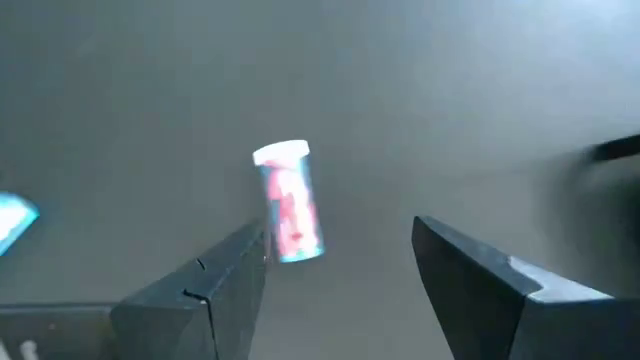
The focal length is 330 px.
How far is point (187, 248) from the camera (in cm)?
18.5
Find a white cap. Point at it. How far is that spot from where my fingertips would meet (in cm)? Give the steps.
Where the fingertips would meet: pixel (350, 235), depth ≈ 10.9 cm
White cap: pixel (290, 150), depth ≈ 17.3 cm
Ahead = object depth − fingertip depth = 17.3 − 10.9 = 6.4 cm
Right of the fingertips ≈ -2.6 cm
Down from the fingertips ≈ -3.4 cm
Total distance = √(ahead² + right² + down²) = √(6.4² + (-2.6)² + (-3.4)²) = 7.7 cm
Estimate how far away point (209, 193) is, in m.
0.19
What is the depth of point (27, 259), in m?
0.18
